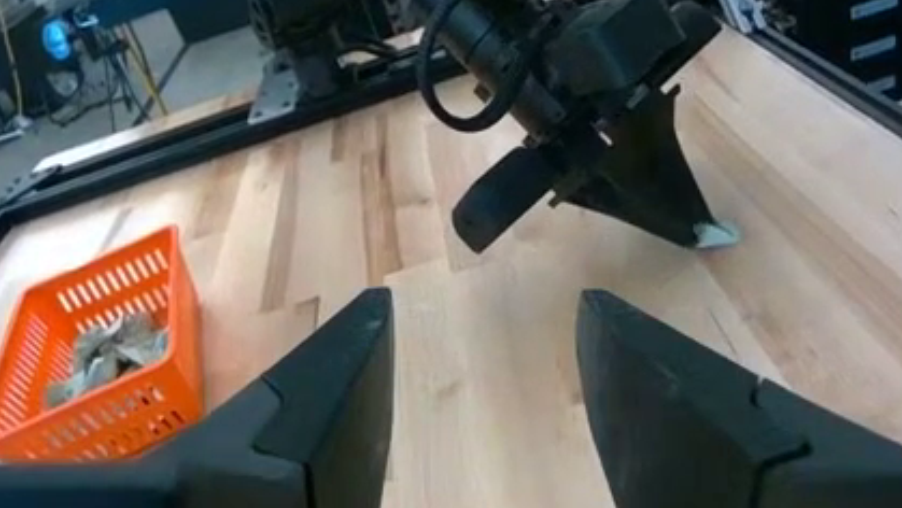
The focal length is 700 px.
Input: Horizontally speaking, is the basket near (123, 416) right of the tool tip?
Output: nope
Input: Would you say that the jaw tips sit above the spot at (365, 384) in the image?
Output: Yep.
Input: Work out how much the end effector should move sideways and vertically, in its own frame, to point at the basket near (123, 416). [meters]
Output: You'd move 0.167 m left and 0.175 m down.
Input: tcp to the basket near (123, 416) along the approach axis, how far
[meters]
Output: About 0.204 m, forward only.
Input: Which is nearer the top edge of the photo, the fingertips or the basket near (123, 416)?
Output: The fingertips are nearer the top of the photo than the basket near (123, 416).
